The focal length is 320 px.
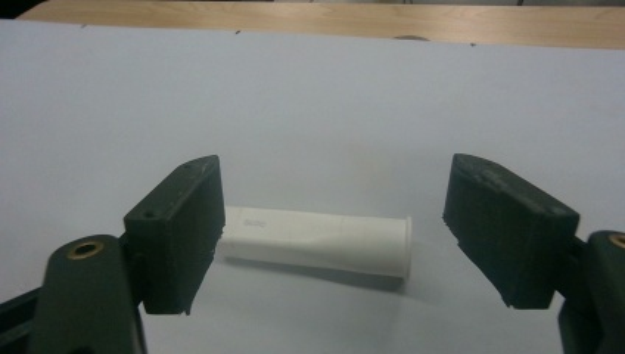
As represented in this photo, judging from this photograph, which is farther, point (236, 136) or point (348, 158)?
point (236, 136)

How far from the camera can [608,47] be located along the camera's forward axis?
0.793ft

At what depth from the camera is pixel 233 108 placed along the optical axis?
23.0cm

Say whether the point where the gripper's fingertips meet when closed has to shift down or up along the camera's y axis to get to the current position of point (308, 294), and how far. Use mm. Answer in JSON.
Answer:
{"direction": "down", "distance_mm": 46}

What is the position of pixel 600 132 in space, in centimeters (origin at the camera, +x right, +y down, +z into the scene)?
(15.8, -2.4, 17.4)

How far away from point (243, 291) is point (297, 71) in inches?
6.63

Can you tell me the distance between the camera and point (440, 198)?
6.42 inches

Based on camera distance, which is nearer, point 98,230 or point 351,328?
point 351,328

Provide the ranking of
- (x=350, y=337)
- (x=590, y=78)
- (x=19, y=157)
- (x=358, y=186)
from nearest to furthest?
(x=350, y=337) < (x=358, y=186) < (x=590, y=78) < (x=19, y=157)

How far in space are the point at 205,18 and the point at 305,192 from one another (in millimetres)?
299

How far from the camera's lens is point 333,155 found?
0.190 m

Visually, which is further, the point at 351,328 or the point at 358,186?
the point at 358,186

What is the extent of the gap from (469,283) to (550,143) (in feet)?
0.320

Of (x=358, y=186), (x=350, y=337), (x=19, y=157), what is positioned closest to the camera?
(x=350, y=337)

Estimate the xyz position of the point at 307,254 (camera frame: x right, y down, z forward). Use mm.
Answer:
(-2, 33, 138)

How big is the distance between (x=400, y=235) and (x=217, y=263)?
8.9 centimetres

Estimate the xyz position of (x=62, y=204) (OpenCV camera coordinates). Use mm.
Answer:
(-153, 17, 195)

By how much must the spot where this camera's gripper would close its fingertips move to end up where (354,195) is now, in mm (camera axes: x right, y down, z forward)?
(14, 3, 59)

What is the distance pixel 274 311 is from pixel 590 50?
0.262 metres

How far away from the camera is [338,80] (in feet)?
0.766

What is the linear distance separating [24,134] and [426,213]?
296 mm

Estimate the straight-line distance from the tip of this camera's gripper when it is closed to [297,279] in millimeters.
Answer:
56

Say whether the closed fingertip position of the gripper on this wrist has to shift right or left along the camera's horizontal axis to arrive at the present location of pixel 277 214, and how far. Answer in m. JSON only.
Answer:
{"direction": "left", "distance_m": 0.024}

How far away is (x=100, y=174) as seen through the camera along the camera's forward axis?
0.678 feet

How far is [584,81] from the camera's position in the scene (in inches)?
7.84

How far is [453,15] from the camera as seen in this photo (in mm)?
302

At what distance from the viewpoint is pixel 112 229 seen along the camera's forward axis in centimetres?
17.8
